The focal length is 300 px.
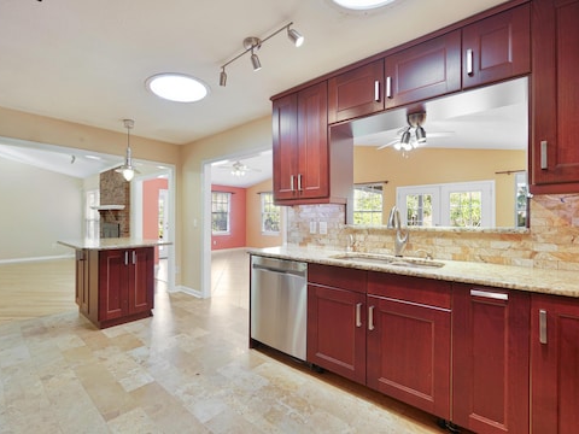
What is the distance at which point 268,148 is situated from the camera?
3.48 metres

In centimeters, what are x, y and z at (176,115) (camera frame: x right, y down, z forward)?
(-131, -117, 326)

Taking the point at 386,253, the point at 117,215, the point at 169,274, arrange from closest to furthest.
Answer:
the point at 386,253
the point at 169,274
the point at 117,215

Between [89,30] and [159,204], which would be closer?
[89,30]

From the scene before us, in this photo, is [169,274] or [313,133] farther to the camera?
[169,274]

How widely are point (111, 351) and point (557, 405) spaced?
9.51 ft

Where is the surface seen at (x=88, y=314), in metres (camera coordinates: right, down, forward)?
(-2.24, 1.08, 3.02)

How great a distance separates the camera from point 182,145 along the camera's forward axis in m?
4.54

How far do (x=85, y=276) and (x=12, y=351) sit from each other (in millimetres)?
951

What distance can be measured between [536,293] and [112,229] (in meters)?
7.73

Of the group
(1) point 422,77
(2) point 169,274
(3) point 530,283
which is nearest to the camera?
(3) point 530,283

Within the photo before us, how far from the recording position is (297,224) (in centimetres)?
306

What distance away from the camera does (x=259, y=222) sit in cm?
1009

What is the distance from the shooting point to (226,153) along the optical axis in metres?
3.90

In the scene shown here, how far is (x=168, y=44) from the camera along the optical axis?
1.93 metres

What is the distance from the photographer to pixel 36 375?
197 cm

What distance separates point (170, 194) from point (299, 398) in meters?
3.54

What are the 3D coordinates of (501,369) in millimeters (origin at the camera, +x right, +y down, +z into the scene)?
(1002, 738, 1583)

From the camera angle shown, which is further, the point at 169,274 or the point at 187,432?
the point at 169,274

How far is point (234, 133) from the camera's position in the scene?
3.82m

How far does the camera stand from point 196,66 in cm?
226

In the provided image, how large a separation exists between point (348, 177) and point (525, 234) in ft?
4.02

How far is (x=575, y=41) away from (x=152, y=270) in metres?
3.72
